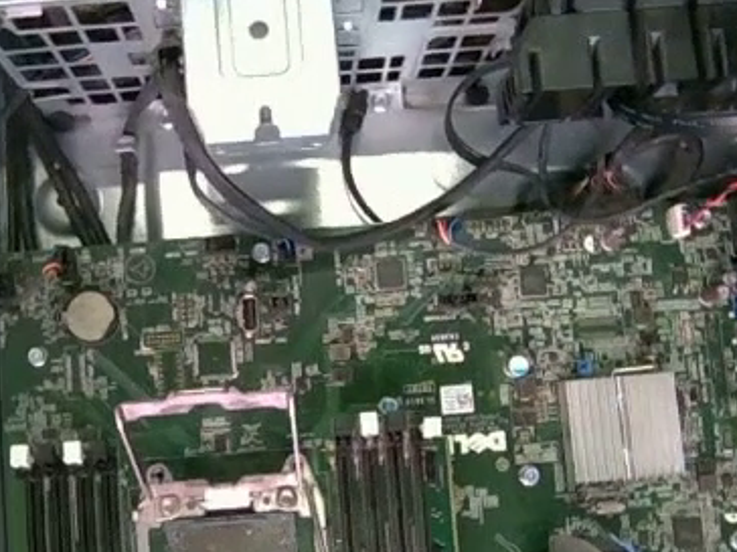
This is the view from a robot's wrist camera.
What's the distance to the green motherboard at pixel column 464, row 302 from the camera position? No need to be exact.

33 cm

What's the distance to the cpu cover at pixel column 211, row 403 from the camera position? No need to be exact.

32 cm

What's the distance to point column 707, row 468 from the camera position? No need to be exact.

33 cm

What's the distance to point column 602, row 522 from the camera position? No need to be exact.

32 cm

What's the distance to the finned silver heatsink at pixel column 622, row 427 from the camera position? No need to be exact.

32 cm

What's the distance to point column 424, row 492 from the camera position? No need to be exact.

31 cm

